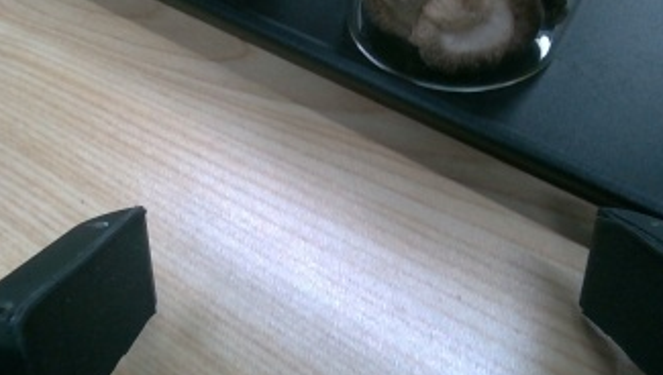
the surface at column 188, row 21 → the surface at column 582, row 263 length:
144mm
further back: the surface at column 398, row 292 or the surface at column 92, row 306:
the surface at column 398, row 292
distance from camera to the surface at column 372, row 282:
105mm
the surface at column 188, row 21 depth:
157mm
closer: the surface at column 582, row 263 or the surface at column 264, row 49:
the surface at column 582, row 263
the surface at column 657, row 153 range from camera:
107mm
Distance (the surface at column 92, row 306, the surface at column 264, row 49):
104mm
